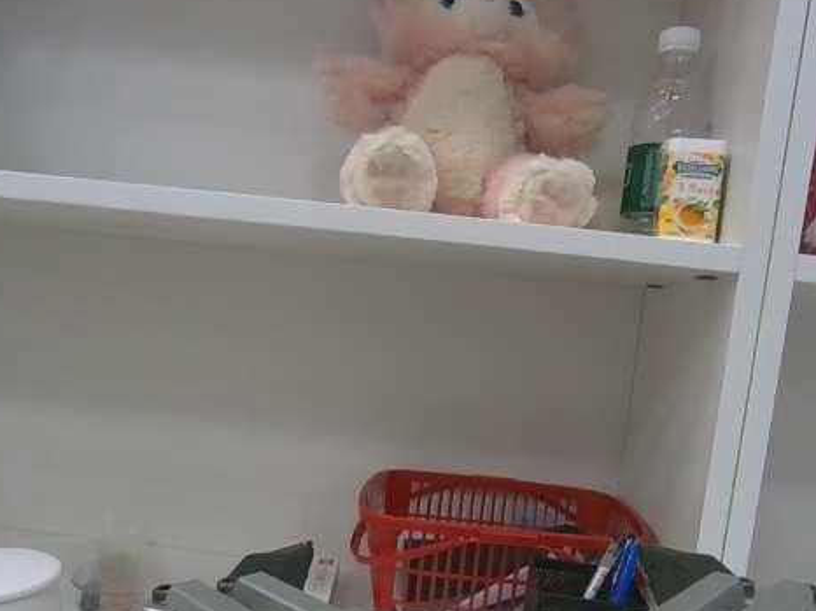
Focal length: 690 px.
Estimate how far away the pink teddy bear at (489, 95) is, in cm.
57.6
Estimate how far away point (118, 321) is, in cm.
70.4
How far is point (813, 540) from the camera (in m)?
0.73
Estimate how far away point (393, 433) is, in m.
0.71
